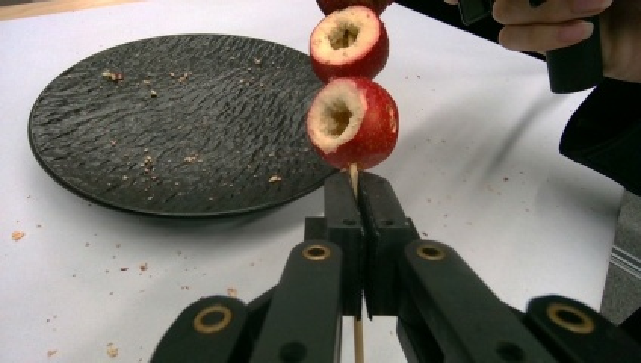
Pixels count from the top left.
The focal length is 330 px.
Which one is closer up, the lowest fruit at pixel 354,124 or the plate at pixel 151,114?
(A) the plate
(B) the lowest fruit
=> B
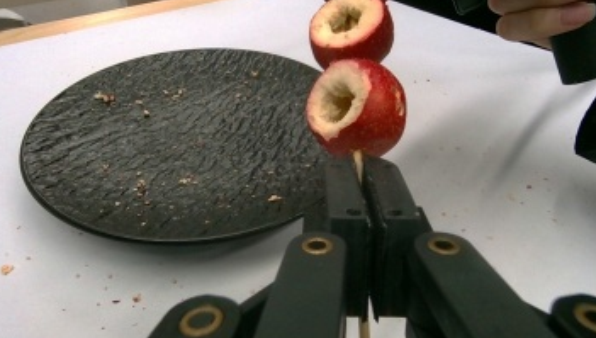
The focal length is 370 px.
Which one is closer up, the surface at 51,301 or the lowest at pixel 355,106?
(A) the lowest at pixel 355,106
(B) the surface at 51,301
=> A
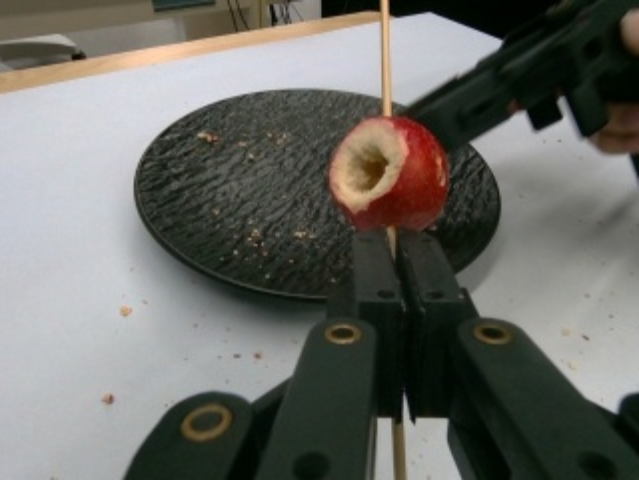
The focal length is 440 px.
Which one is closer up, the surface at 118,101 or the surface at 228,261?
(A) the surface at 228,261
(B) the surface at 118,101
=> A
